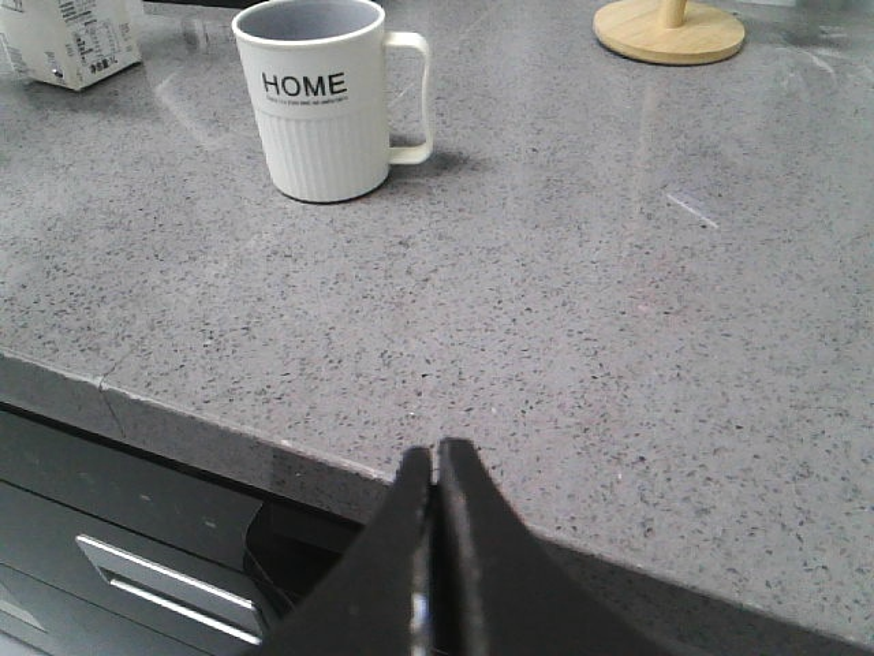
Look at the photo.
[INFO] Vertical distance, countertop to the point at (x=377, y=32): 3.7 inches.
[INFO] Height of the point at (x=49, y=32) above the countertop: 1.9 inches.
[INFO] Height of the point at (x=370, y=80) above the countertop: 2.8 inches.
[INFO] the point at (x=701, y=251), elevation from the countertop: 0.0 inches.
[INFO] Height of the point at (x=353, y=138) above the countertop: 1.7 inches.
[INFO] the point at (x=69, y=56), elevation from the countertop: 1.2 inches.
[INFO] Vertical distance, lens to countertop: 8.3 inches.
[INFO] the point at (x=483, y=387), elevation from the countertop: 0.0 inches.
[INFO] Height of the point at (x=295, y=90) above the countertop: 2.9 inches.
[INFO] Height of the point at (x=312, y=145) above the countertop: 1.7 inches.
